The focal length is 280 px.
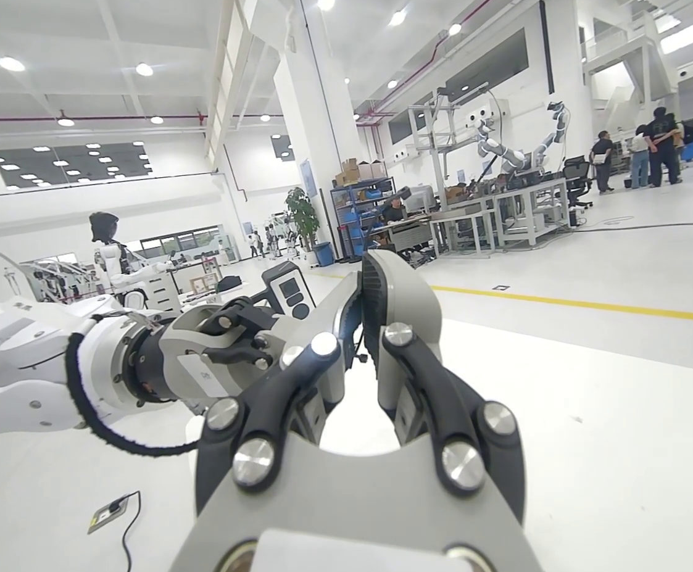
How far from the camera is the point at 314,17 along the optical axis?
13.038 feet

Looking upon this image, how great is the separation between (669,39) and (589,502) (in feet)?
26.083

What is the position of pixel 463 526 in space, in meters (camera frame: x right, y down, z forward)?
(0.021, 0.043, 0.051)

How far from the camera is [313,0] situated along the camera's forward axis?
145.71 inches

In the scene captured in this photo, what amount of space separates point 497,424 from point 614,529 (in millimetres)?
313

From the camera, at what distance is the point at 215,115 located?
620.5 cm

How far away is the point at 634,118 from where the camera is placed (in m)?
4.584

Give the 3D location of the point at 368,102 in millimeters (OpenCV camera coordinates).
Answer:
(551, -4551, 6430)

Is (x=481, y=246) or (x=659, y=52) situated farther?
(x=659, y=52)

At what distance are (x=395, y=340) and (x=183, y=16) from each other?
20.952 ft

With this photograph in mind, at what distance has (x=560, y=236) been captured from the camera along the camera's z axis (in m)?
3.435

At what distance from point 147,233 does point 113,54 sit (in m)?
3.349

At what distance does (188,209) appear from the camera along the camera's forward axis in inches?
267.44

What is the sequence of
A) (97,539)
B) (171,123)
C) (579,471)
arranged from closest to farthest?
(579,471), (97,539), (171,123)

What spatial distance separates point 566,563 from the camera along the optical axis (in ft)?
0.744

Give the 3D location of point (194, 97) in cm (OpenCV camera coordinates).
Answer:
(-337.3, -423.2, 604.0)

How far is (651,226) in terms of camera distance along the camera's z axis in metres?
2.876

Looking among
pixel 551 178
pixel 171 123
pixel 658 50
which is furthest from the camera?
pixel 171 123

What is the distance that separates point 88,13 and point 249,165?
339.0cm

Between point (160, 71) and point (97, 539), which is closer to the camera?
point (97, 539)

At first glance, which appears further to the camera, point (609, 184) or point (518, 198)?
point (609, 184)

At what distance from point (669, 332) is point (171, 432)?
2.852 metres

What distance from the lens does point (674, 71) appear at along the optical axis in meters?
4.170
